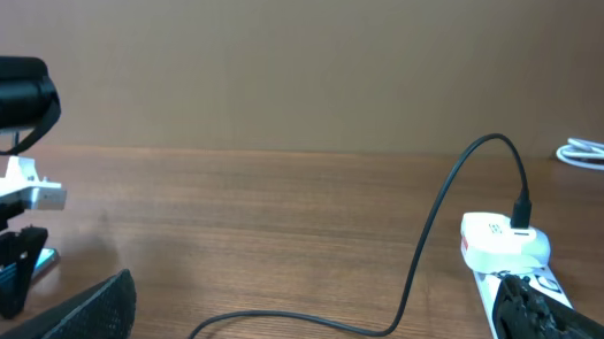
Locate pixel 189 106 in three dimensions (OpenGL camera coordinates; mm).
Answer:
(-191, 108, -636)

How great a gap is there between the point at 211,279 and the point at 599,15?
59.7 cm

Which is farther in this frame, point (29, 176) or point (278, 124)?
point (278, 124)

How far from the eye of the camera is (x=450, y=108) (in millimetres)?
570

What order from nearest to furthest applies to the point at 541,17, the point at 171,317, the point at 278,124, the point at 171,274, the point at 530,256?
the point at 530,256
the point at 171,317
the point at 171,274
the point at 541,17
the point at 278,124

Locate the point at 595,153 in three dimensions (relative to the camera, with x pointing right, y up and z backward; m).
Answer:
(0.439, 0.024, -0.537)

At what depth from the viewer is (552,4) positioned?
1.588 ft

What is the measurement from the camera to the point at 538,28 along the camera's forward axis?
1.641ft

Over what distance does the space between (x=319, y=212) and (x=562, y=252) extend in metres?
0.268

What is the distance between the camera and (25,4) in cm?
59.9

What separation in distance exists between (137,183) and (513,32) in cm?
58.6

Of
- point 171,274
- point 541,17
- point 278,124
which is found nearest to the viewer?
point 171,274

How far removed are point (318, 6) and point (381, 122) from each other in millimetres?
203

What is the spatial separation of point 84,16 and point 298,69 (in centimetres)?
35.2

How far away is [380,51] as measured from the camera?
54.8cm

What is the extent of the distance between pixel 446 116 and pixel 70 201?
56.3 centimetres

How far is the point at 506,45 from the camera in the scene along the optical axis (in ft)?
1.695

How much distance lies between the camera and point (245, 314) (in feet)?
1.082

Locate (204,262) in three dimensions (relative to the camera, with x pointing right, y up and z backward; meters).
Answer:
(-0.101, -0.096, -0.394)

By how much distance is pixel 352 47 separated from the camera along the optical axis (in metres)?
0.551

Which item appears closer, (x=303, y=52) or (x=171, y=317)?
(x=171, y=317)

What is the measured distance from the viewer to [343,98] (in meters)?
0.589

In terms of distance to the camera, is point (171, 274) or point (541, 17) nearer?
point (171, 274)
